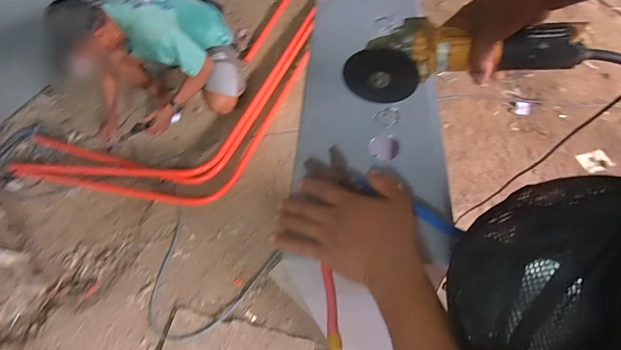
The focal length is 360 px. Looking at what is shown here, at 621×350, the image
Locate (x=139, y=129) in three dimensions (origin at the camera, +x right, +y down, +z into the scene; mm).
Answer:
(-748, -201, 1618)

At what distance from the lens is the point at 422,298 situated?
351mm

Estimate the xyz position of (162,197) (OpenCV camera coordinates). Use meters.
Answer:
(-0.687, 0.104, 1.731)

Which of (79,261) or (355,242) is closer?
(355,242)

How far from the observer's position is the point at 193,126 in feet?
6.756

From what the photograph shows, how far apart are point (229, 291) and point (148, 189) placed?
676mm

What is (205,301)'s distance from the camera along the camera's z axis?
57.07 inches

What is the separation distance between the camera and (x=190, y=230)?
5.357 feet

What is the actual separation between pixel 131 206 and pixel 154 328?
2.245 ft

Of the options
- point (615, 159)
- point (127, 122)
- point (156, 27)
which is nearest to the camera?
point (156, 27)

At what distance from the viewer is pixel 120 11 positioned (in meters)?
1.528

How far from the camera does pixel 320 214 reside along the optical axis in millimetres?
432

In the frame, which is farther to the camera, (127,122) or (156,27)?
(127,122)

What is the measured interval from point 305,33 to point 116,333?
1777mm

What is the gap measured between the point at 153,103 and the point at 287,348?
62.11 inches

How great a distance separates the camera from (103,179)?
6.058 feet

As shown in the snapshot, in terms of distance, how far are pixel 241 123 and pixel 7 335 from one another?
1327mm

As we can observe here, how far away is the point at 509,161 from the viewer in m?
1.688

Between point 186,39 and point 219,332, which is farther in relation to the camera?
point 186,39

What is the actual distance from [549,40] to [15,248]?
216.2cm

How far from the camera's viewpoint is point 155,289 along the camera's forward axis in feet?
4.914

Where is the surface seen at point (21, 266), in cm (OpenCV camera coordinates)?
(-123.7, 39.2, 161.7)

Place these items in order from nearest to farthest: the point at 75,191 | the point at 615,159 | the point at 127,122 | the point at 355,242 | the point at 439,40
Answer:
the point at 355,242 < the point at 439,40 < the point at 615,159 < the point at 75,191 < the point at 127,122
